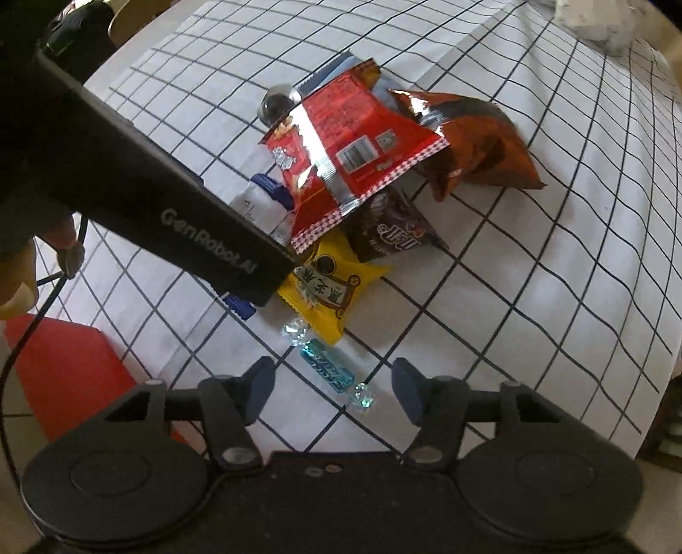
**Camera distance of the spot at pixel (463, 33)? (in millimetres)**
226 mm

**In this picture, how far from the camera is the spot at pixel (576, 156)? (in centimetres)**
19.3 cm

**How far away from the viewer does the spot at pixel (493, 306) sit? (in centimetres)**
17.9 cm

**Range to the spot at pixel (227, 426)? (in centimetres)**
6.5 cm

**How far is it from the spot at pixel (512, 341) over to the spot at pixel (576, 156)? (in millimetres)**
175 mm

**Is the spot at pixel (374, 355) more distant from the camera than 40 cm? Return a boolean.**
false

